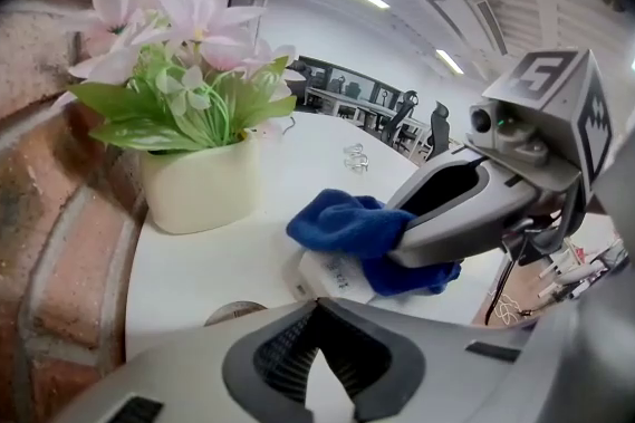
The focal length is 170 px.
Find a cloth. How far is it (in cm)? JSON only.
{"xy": [353, 230], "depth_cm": 10.5}
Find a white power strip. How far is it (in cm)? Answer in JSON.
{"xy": [330, 272], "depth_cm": 11.6}
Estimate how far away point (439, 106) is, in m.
1.516
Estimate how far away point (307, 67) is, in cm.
221.2
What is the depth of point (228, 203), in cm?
14.8
